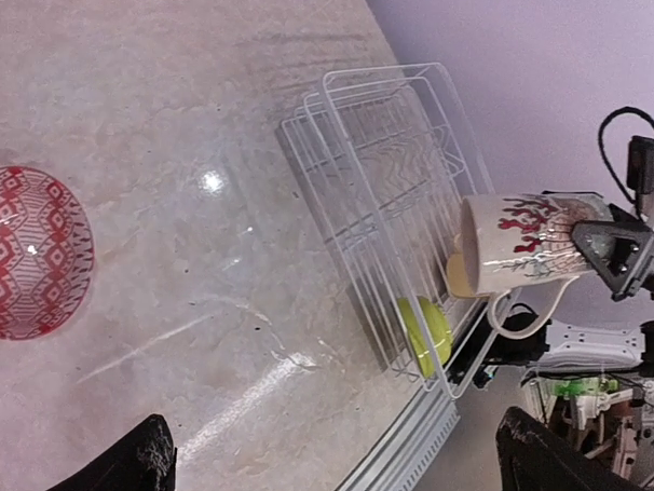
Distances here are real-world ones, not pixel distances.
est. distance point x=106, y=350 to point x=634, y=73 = 827 mm.
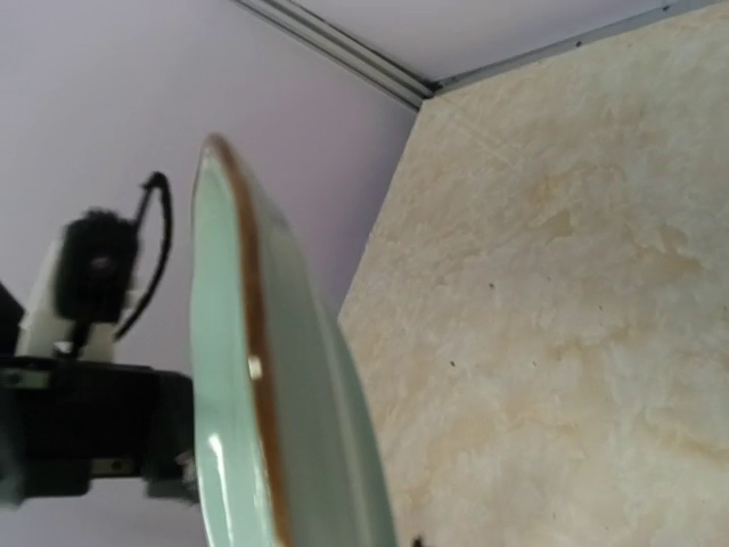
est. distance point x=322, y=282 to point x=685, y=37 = 520 mm.
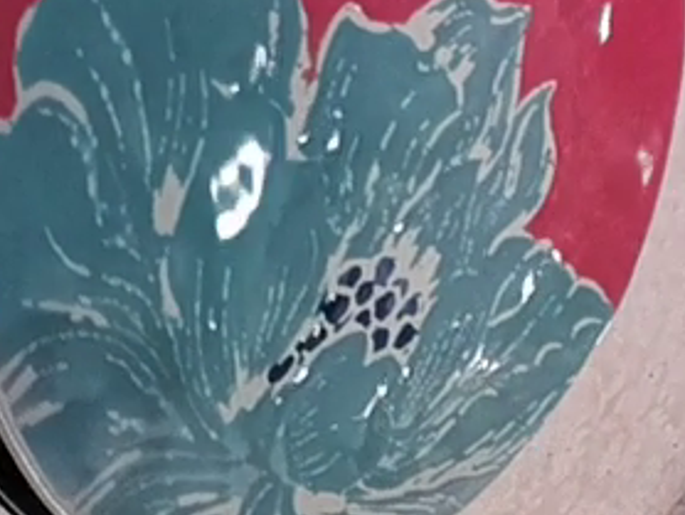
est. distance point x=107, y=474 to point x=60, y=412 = 17 mm.
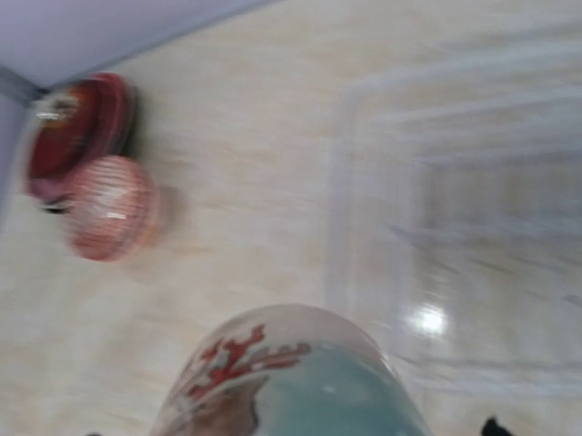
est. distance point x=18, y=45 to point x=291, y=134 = 598 mm.
